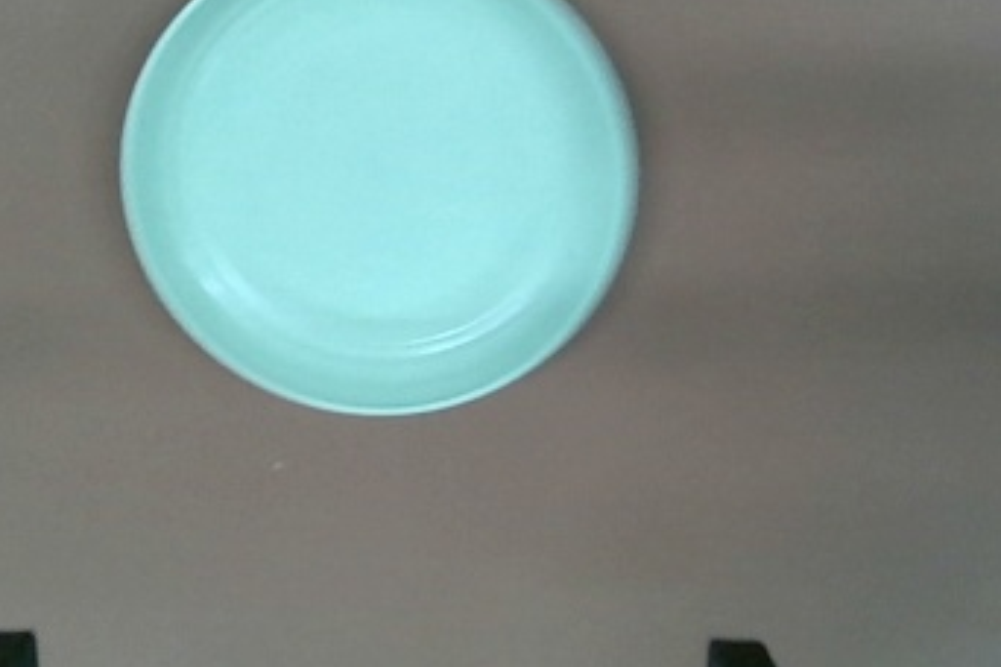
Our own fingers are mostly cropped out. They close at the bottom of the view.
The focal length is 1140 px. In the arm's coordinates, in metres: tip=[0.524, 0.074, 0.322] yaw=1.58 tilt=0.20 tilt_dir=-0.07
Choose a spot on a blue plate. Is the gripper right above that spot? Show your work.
Blue plate: pixel (381, 162)
Going straight down, the gripper lands at: (435, 164)
Error right in the image ~ -0.022 m
Error up in the image ~ 0.001 m
Image right, in the arm's axes = (cos(yaw), sin(yaw)) = (cos(1.58), sin(1.58)) = (-0.009, 1.000)
Image up, in the arm's axes = (-sin(yaw), cos(yaw)) = (-1.000, -0.009)
Move = error right * image right + error up * image up = -0.022 * (-0.009, 1.000) + 0.001 * (-1.000, -0.009) = (-0.001, -0.022) m
Goal = tip + move = (0.524, 0.074) + (-0.001, -0.022) = (0.523, 0.052) m
Length of the move = sqrt((-0.001)**2 + (-0.022)**2) = 0.022 m
Lined up (within 0.02 m)? 0.022 >= 0.02, so no
